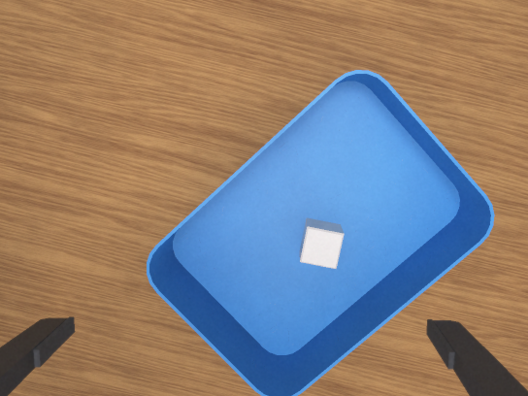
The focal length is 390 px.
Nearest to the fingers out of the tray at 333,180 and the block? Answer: the block
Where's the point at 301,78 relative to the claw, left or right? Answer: right
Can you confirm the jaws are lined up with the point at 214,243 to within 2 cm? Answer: no
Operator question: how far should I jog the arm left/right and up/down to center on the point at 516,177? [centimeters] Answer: right: 17.9 cm; up: 1.2 cm
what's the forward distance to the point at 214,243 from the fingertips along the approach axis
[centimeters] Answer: approx. 18.4 cm
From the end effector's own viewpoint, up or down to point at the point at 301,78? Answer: up
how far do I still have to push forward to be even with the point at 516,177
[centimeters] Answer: approx. 18.3 cm
